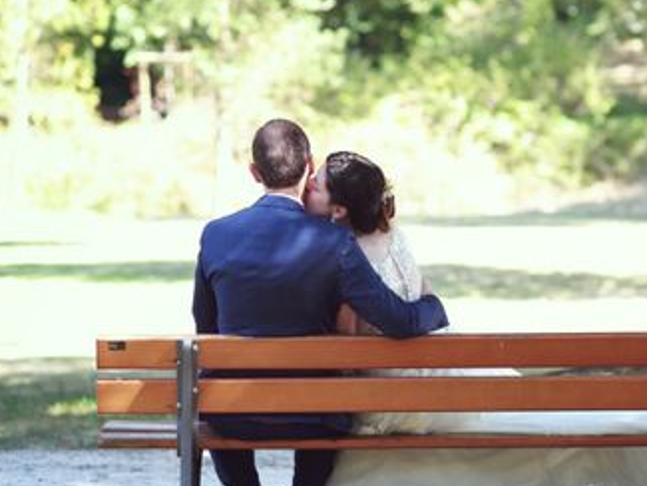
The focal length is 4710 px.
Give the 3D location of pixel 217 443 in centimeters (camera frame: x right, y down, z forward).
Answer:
(-34, 64, 1520)

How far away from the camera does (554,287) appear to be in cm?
4746

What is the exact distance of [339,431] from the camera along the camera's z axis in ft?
50.3

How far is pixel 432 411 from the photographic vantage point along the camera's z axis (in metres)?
14.9

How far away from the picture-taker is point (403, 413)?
1540cm

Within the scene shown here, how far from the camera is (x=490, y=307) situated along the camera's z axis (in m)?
42.4

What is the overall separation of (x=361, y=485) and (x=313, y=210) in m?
0.95

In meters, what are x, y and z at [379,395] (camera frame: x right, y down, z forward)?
(0.18, 0.48, 14.88)

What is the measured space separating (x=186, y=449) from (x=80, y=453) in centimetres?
866

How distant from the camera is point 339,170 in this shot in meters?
15.7

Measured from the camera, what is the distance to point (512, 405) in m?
15.0

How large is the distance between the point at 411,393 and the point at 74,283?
115 ft

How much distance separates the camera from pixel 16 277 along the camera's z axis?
5157 cm

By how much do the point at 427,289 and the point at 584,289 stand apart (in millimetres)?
31130

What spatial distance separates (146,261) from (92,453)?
33169mm

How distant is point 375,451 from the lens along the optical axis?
619 inches

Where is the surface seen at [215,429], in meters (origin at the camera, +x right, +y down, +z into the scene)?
(-0.35, 0.61, 15.43)

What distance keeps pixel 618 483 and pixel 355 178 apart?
151 centimetres
